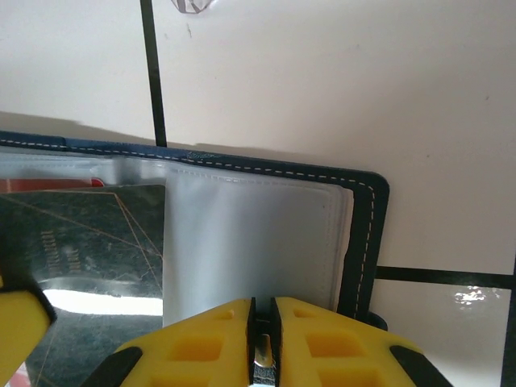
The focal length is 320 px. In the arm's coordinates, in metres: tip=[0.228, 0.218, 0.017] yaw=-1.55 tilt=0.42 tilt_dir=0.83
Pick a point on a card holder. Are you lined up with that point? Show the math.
Card holder: at (367, 235)
Spot straight below the gripper: (264, 314)
Error right in the picture ≈ 0.027 m
Error up in the picture ≈ 0.023 m
Picture right, in the arm's axes = (cos(yaw), sin(yaw)) = (cos(-1.55), sin(-1.55)) = (0.021, -1.000)
Picture up, in the arm's axes = (-sin(yaw), cos(yaw)) = (1.000, 0.021)
Move = error right × picture right + error up × picture up = 0.027 × (0.021, -1.000) + 0.023 × (1.000, 0.021) = (0.024, -0.027) m
Target = tip + move = (0.228, 0.218) + (0.024, -0.027) = (0.252, 0.191) m
Length of the move = √(0.024² + (-0.027)²) = 0.036 m
Lined up (within 0.02 m)? 0.036 ≥ 0.02, so no
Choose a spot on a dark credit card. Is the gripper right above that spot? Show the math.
Dark credit card: at (81, 259)
Spot straight below the gripper: (264, 314)
Error right in the picture ≈ -0.058 m
Error up in the picture ≈ 0.014 m
Picture right, in the arm's axes = (cos(yaw), sin(yaw)) = (cos(-1.55), sin(-1.55)) = (0.021, -1.000)
Picture up, in the arm's axes = (-sin(yaw), cos(yaw)) = (1.000, 0.021)
Move = error right × picture right + error up × picture up = -0.058 × (0.021, -1.000) + 0.014 × (1.000, 0.021) = (0.013, 0.058) m
Target = tip + move = (0.228, 0.218) + (0.013, 0.058) = (0.241, 0.276) m
Length of the move = √(0.013² + 0.058²) = 0.059 m
Lined up (within 0.02 m)? 0.059 ≥ 0.02, so no
